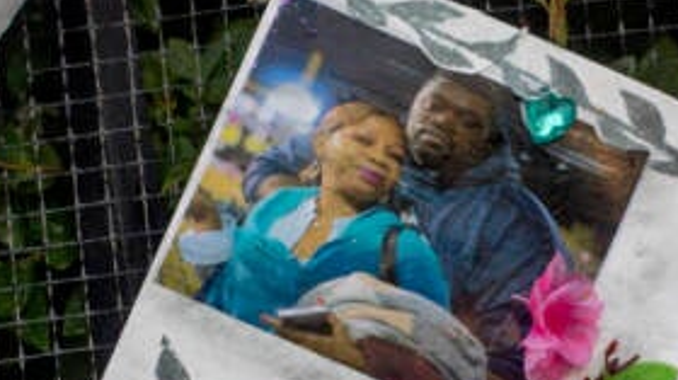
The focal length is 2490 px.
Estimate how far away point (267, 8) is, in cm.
96.0
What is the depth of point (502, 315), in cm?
95.2
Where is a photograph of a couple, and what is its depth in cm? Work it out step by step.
Position in the image: (388, 209)
Opposite edges: (214, 141), (596, 272)
Apparent size = sqrt((596 - 214)^2 + (272 - 141)^2) = 404 px
Physical size: about 15.5 cm
Distance = focal length * physical size / apparent size = 2490 * 15.5 / 404 = 95.5 cm
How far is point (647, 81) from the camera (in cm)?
97.4
